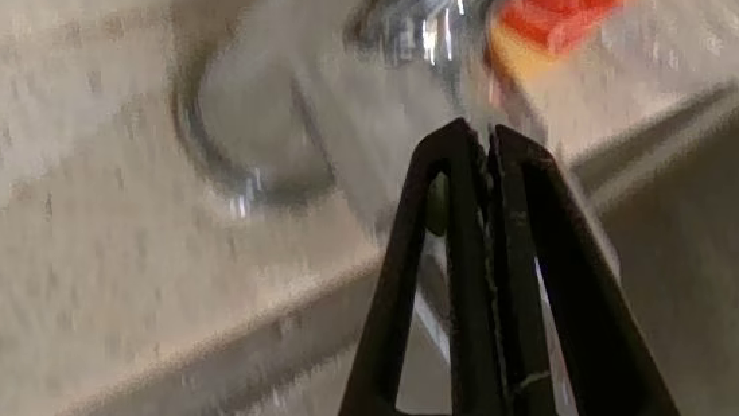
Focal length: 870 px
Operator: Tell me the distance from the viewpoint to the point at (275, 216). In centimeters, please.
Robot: It's 24.6 centimeters away.
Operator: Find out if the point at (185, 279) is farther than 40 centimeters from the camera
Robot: No.
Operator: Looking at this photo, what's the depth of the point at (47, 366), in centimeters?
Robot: The depth is 19.9 centimeters.
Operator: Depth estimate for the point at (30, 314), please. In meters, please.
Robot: Somewhere near 0.202 meters.
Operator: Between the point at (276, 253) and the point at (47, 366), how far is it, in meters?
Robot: They're about 0.068 meters apart.
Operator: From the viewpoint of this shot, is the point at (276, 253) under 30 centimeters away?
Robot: Yes.
